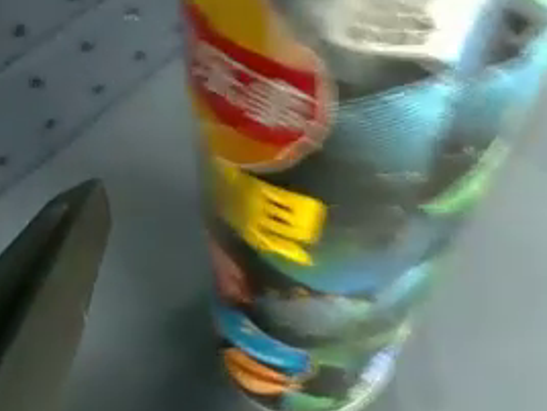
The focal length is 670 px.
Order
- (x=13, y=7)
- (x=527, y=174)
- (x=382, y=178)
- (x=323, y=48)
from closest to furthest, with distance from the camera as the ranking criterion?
(x=323, y=48)
(x=382, y=178)
(x=13, y=7)
(x=527, y=174)

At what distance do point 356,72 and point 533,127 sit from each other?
236 mm

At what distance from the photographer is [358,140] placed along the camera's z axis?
0.342ft

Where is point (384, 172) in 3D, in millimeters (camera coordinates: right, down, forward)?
(19, -5, 110)

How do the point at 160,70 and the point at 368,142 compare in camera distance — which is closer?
the point at 368,142

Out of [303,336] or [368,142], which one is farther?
[303,336]

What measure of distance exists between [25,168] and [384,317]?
182 millimetres

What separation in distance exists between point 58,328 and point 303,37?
0.184 ft

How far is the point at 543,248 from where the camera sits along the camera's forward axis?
26.5 centimetres

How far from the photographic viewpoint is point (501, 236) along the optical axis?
0.879 feet

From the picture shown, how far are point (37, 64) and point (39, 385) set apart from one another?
0.624ft

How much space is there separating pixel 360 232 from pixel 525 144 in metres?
0.200

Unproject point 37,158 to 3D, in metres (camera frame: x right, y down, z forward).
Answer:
(-0.097, -0.019, 0.284)

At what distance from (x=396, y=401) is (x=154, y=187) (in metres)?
0.129

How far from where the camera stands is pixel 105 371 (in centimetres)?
23.6

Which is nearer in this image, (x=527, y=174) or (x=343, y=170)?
(x=343, y=170)

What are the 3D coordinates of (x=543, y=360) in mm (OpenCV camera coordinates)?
(100, 58, 238)

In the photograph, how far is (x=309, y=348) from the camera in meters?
0.170

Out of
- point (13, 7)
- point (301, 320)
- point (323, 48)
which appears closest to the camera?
point (323, 48)

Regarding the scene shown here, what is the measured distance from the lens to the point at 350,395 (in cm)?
20.6

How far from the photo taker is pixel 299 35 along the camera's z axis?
0.091 metres

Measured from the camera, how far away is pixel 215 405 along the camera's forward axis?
0.754 ft

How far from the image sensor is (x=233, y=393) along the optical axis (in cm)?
23.2
